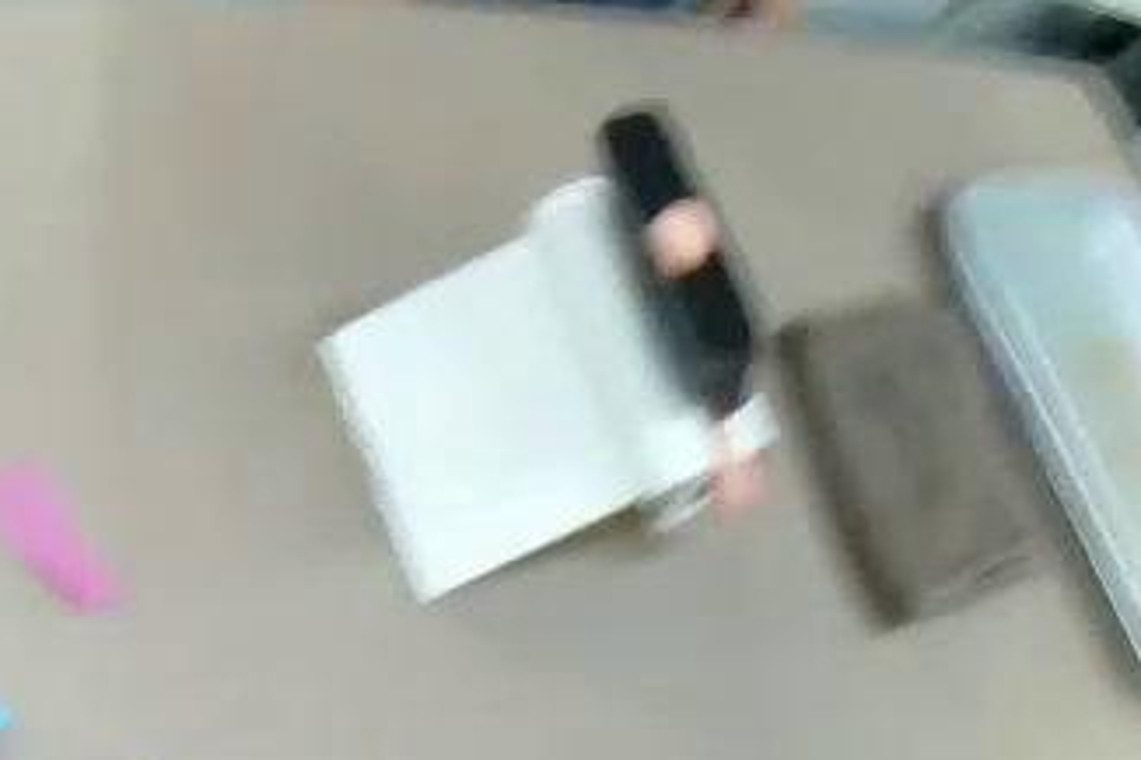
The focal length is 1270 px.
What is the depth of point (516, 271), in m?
0.442
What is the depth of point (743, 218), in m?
0.659
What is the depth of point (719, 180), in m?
0.657
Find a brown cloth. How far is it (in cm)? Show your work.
Position in the image: (911, 457)
Edges: (861, 307), (959, 603)
Size in pixels = √((959 - 861)² + (603 - 307)²) = 312 px
Real size ≈ 16.7 cm
Depth = focal length × real size / size in pixels = 1270 × 16.7 / 312 = 68.0 cm
